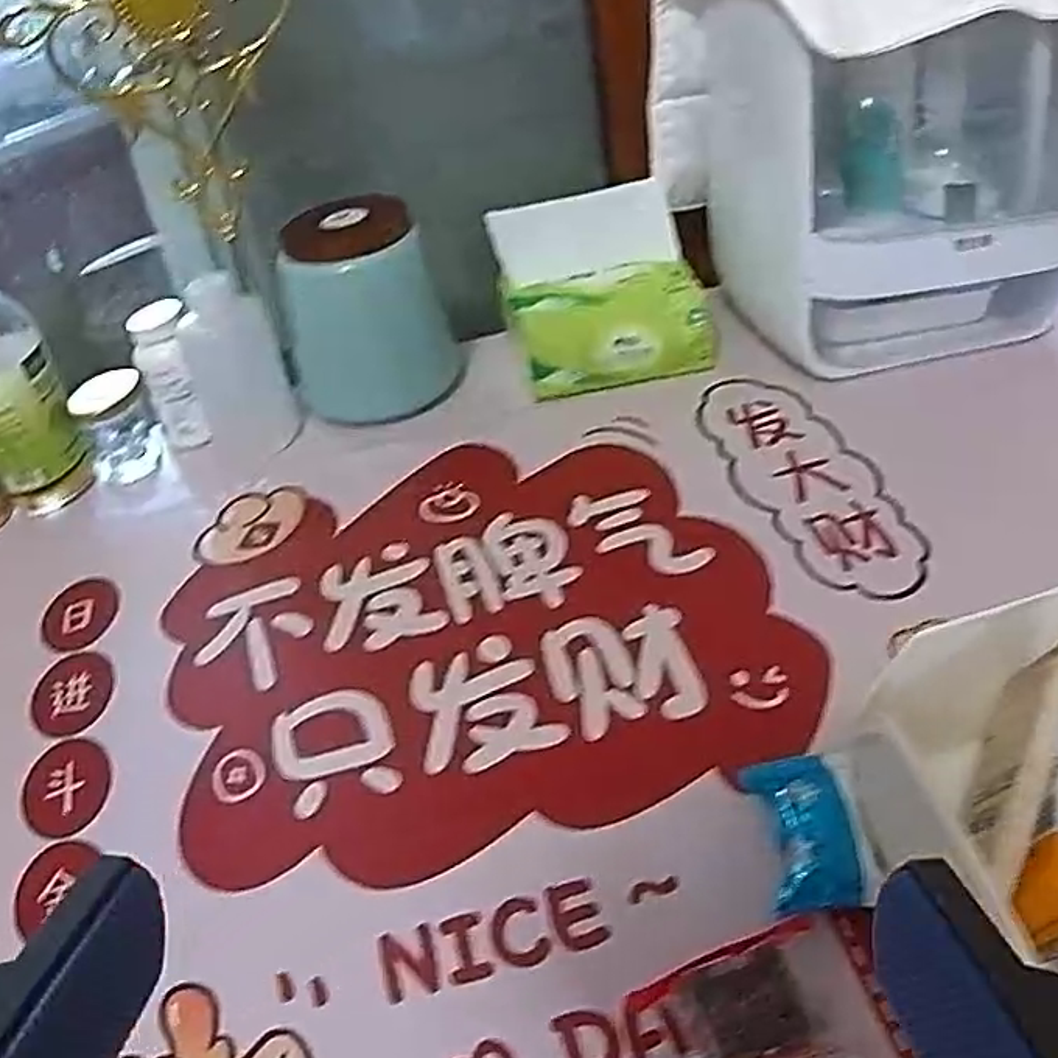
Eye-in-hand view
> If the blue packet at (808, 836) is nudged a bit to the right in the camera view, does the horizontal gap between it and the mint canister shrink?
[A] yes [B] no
B
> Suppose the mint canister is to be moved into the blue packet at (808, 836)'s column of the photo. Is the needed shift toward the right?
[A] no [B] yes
B
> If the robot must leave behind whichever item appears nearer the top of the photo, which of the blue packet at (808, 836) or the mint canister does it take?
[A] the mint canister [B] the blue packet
B
